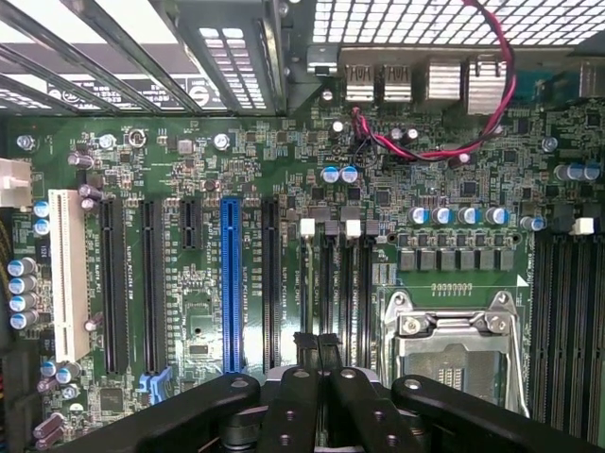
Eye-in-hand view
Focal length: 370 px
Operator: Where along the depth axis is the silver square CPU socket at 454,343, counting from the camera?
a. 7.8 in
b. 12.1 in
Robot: a
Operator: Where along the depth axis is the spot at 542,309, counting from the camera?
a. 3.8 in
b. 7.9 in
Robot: b
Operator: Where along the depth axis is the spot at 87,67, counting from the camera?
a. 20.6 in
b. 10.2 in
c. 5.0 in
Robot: c
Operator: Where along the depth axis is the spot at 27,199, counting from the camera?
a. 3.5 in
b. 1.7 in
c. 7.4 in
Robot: c
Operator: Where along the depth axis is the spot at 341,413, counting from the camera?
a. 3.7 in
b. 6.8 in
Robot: a
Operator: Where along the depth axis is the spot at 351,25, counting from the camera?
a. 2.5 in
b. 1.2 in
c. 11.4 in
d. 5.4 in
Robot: d
